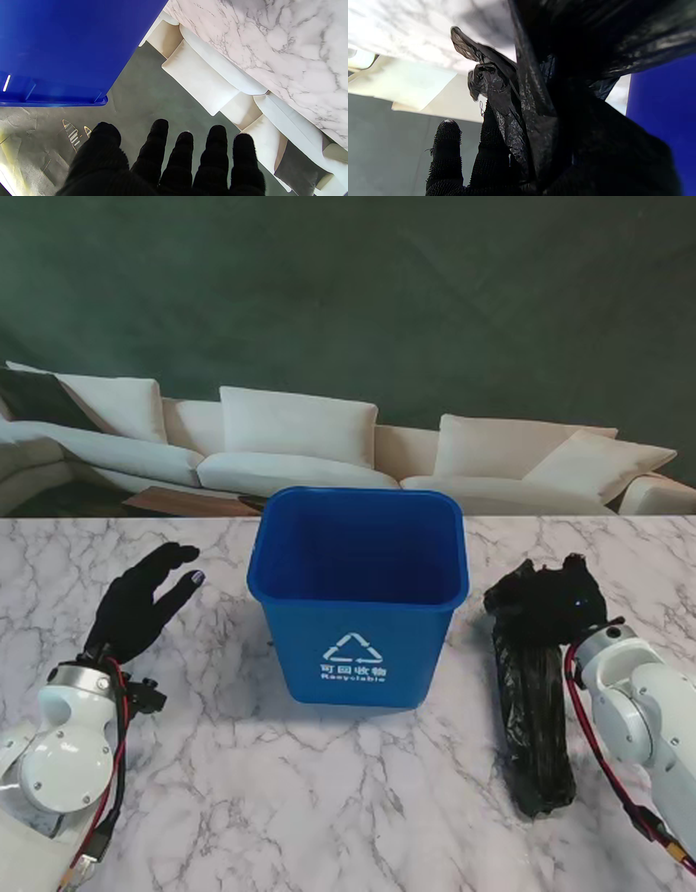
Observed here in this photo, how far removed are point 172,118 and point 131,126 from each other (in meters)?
0.18

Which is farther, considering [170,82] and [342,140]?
[170,82]

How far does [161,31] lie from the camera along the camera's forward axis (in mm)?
625

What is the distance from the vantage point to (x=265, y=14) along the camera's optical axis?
196 millimetres

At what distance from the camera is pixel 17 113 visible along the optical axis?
0.75 metres

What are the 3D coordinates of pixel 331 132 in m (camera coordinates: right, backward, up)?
(0.359, -0.324, -0.063)

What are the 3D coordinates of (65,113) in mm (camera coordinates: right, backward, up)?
(-515, -719, -43)

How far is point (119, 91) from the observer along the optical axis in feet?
2.19

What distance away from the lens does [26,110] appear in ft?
2.44

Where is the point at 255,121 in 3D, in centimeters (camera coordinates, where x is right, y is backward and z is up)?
(33.4, -58.2, -6.7)

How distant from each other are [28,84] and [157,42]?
1.842ft

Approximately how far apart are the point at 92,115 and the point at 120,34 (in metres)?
0.62

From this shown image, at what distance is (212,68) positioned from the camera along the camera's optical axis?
23.78 inches

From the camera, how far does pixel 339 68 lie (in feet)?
0.59

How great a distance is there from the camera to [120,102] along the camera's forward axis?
0.67 meters

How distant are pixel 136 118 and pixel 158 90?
0.16 metres

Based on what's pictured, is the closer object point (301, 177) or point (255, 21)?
point (255, 21)

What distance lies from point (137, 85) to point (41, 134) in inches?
21.57

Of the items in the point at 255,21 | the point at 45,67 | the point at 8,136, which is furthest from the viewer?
the point at 8,136

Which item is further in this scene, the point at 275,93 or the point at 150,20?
the point at 275,93

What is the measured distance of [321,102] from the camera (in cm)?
26.4

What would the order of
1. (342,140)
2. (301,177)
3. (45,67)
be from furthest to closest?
1. (301,177)
2. (342,140)
3. (45,67)

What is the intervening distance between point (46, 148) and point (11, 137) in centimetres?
23.5
